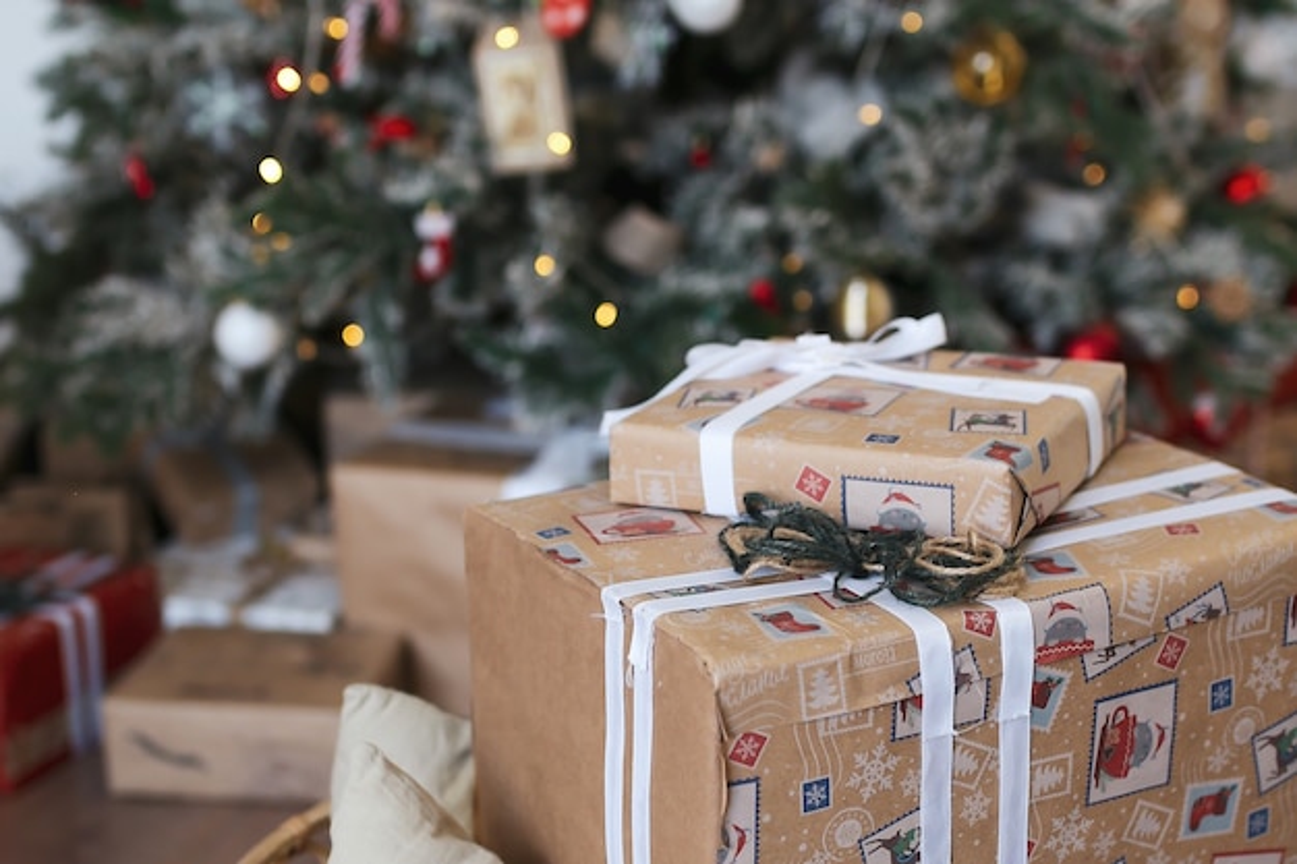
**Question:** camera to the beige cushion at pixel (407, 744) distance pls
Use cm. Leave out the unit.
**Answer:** 122.4

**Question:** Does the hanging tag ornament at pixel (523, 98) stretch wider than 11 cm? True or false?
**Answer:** False.

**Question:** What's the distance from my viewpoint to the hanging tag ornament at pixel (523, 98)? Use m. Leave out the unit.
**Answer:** 1.663

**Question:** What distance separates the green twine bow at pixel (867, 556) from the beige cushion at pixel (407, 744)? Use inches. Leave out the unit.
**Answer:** 12.7

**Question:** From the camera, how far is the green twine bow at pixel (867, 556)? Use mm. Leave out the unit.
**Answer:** 1043

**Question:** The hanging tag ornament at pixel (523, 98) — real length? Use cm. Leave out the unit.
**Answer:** 11.4

